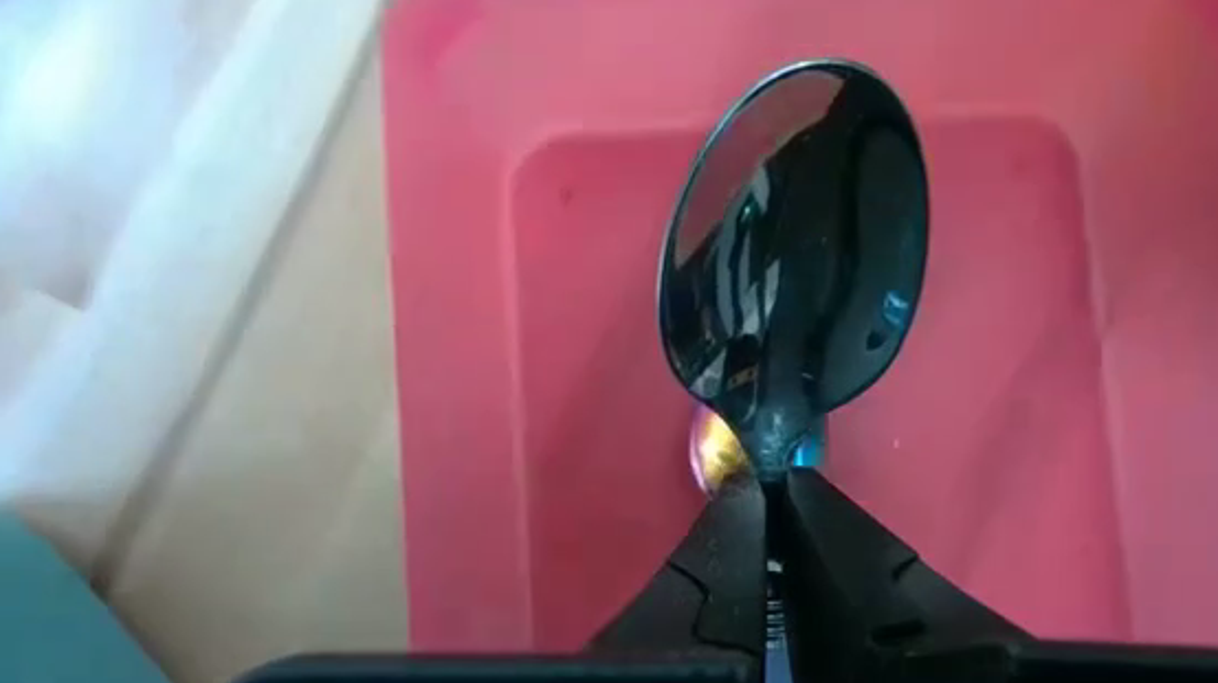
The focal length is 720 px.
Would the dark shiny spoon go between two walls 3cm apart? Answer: no
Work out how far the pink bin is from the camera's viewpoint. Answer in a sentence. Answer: Seen from the camera, the pink bin lies at a depth of 20.3cm.
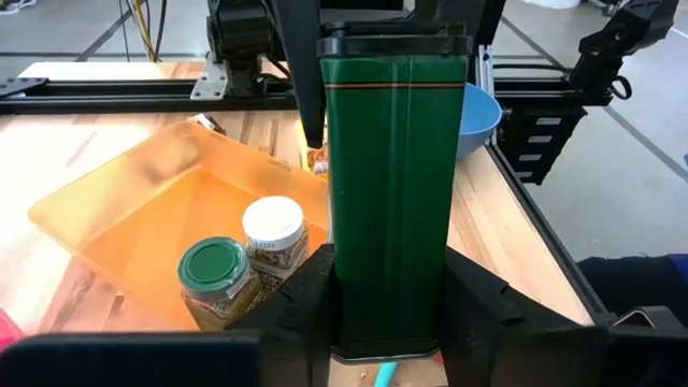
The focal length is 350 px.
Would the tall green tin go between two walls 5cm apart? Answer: yes
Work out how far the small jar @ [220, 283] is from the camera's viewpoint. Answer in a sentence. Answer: Seen from the camera, the small jar @ [220, 283] lies at a depth of 22.0cm.
